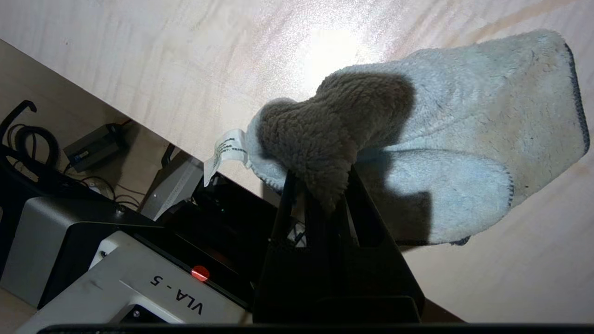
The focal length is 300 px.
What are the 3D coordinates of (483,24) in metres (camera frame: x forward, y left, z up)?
(0.210, -0.131, 0.101)

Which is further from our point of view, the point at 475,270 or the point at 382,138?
the point at 475,270

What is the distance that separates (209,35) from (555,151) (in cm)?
25.9

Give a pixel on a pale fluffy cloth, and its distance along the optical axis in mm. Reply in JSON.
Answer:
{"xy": [454, 139], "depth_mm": 181}

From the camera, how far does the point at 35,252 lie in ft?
1.060

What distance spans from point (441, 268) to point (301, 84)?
0.193 m

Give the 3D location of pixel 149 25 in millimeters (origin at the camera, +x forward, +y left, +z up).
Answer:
(238, 119, 114)

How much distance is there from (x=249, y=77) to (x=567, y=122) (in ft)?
0.730

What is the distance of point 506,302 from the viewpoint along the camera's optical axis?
0.836 ft

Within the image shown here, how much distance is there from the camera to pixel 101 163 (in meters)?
1.183

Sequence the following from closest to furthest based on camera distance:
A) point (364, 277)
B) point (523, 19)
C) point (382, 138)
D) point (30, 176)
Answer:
point (364, 277) < point (382, 138) < point (523, 19) < point (30, 176)

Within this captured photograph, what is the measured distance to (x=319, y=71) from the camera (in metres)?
0.229

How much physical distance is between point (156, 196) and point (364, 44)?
813 millimetres

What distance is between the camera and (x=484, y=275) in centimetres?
25.1

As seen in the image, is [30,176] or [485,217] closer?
[485,217]

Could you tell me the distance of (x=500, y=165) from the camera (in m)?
0.176

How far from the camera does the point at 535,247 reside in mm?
241

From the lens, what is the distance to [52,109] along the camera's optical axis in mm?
1158

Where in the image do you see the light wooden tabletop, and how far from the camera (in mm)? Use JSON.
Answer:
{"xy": [139, 55], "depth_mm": 244}
